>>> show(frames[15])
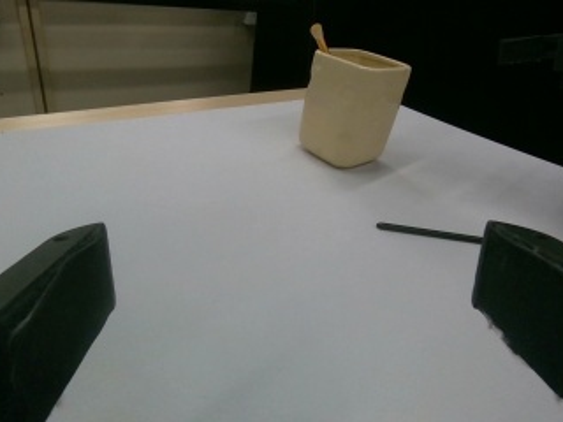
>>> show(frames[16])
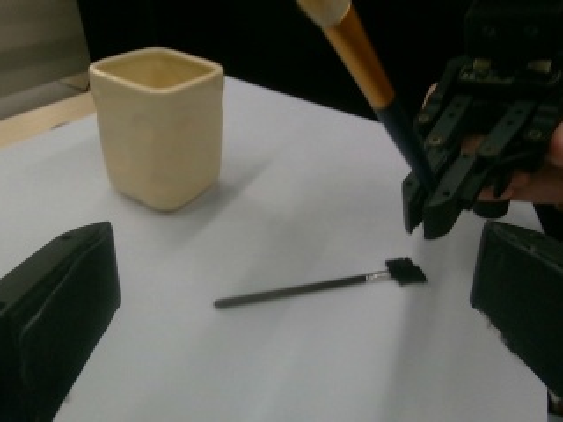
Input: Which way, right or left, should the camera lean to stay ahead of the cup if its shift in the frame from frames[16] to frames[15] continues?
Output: right
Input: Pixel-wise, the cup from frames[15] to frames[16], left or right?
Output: left
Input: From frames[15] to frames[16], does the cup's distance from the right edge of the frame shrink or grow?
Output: grow
